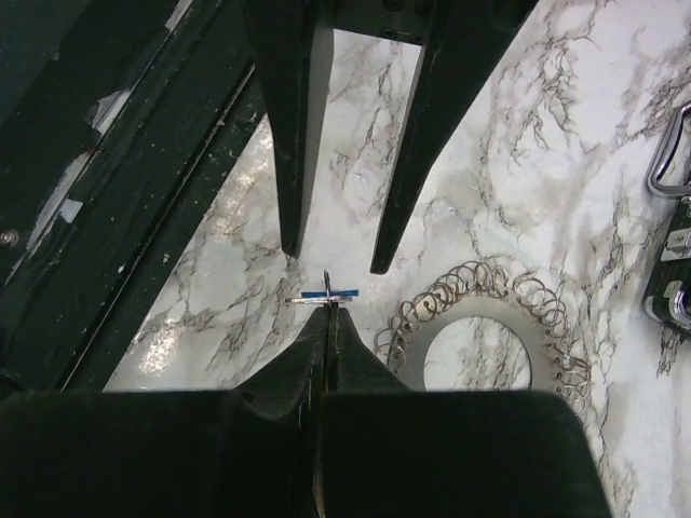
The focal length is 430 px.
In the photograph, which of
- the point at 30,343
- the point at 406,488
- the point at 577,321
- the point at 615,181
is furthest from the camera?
the point at 615,181

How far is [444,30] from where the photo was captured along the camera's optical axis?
3.49 inches

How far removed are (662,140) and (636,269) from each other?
121 millimetres

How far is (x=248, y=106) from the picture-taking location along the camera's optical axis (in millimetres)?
329

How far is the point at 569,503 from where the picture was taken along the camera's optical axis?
0.03 metres

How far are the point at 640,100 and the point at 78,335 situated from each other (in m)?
0.50

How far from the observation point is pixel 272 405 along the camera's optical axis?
0.07 meters

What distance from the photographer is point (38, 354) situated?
28.2 cm

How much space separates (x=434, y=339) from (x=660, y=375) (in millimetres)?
193

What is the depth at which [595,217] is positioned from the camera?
0.35 m

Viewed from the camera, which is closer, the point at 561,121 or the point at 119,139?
the point at 119,139

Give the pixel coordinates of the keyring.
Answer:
(475, 313)

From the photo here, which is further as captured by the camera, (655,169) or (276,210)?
(655,169)

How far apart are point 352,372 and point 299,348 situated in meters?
0.02

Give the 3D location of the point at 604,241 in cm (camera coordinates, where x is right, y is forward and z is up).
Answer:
(21.4, 35.1, 1.7)

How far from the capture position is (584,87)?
370 millimetres

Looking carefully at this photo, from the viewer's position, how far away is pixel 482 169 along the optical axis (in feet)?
1.13

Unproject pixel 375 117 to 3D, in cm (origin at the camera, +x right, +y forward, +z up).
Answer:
(2.1, 33.9, 11.5)
